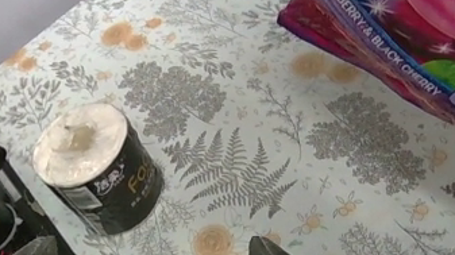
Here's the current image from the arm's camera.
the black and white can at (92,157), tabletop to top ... 10.7 centimeters.
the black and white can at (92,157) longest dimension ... 13.5 centimeters.
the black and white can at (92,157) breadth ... 9.4 centimeters.
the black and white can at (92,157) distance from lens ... 49.3 centimeters.
